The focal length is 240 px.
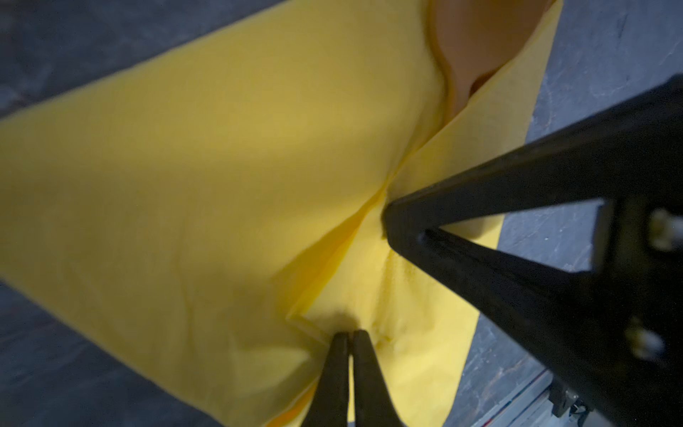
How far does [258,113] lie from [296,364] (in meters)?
0.080

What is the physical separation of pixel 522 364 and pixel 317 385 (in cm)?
20.1

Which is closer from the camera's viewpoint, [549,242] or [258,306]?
[258,306]

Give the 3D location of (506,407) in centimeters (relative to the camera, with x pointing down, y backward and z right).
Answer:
(15.1, -19.5, 13.1)

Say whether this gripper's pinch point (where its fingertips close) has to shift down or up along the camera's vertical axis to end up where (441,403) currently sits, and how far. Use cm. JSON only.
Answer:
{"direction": "down", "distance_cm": 4.9}

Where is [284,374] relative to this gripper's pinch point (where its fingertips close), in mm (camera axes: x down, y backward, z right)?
(4, 9, -21)

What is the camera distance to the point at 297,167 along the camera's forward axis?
0.237 ft

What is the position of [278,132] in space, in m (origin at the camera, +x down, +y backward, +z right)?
(-0.021, -0.068, -0.019)

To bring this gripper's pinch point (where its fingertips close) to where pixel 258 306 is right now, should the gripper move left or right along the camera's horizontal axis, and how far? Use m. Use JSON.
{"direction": "left", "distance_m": 0.027}

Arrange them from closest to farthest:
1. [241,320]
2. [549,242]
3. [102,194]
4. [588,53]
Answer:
1. [102,194]
2. [241,320]
3. [588,53]
4. [549,242]

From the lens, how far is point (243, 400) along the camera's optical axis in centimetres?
8.1

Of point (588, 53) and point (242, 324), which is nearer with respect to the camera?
point (242, 324)

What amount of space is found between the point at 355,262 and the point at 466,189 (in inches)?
1.73

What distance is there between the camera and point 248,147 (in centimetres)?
6.5

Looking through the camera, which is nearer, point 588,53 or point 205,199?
point 205,199

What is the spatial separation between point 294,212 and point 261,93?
32 millimetres

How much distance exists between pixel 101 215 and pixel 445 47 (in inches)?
4.33

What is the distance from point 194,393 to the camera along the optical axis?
7.4 centimetres

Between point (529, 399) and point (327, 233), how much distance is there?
265 millimetres

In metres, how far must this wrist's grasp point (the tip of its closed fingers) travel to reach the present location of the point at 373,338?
0.013

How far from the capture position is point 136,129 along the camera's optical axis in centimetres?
5.5

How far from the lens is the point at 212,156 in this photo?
62 millimetres

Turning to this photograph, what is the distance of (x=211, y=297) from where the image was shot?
6.9cm

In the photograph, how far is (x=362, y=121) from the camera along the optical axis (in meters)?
0.078

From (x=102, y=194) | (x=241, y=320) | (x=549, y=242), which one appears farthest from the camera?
(x=549, y=242)

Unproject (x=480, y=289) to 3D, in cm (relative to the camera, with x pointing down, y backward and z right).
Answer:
(2.1, -6.9, 3.9)

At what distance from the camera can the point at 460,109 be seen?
0.297ft
